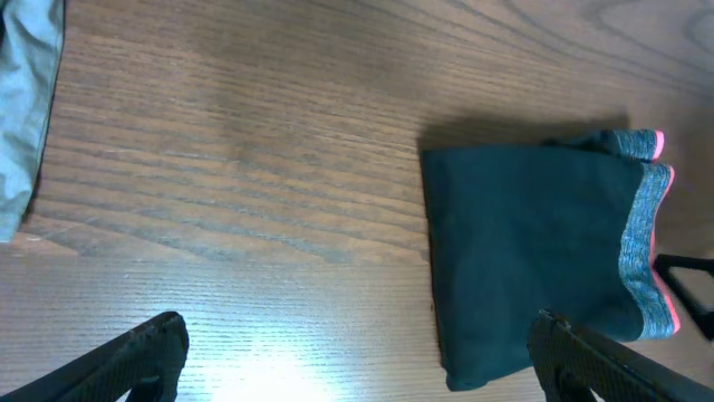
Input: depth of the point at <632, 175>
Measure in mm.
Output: 325
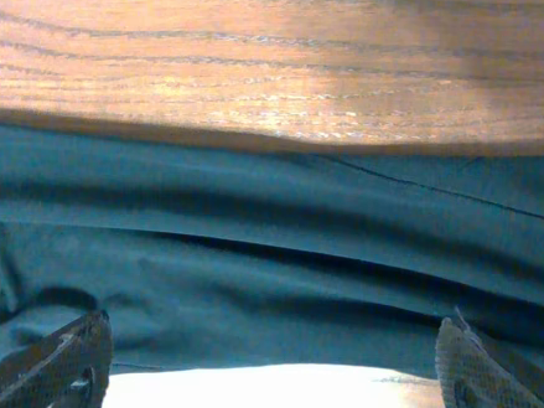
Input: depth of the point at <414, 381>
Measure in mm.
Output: 190
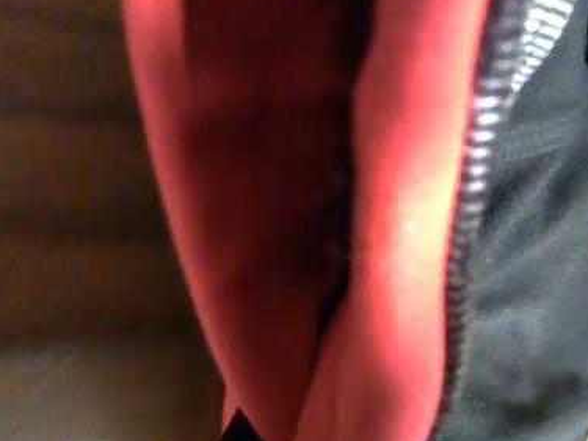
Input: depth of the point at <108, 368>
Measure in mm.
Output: 83
